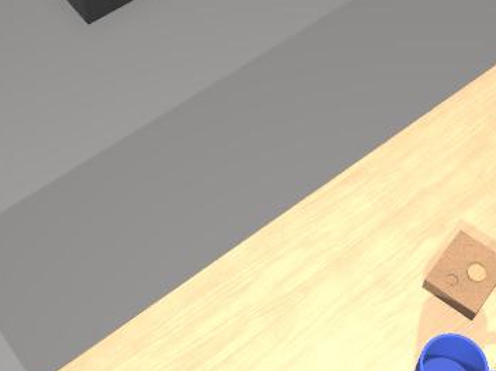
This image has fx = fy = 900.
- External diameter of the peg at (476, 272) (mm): 23
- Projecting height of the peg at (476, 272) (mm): 6
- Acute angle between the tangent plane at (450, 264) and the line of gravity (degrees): 90
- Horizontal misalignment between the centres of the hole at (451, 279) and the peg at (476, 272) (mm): 32
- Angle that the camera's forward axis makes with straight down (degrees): 30
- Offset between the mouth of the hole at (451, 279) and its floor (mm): 3
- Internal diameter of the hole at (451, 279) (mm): 16
